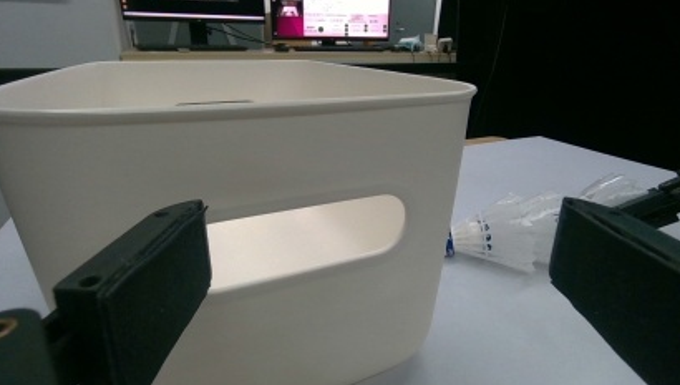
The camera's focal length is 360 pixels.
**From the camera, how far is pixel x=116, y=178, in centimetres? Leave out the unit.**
9.8

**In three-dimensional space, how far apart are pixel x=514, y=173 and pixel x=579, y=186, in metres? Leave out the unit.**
0.079

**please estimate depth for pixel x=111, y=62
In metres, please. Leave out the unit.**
0.285

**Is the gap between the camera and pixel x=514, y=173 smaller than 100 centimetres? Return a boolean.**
True

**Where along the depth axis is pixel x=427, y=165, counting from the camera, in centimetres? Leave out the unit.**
14.3

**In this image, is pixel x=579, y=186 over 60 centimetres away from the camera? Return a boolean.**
False

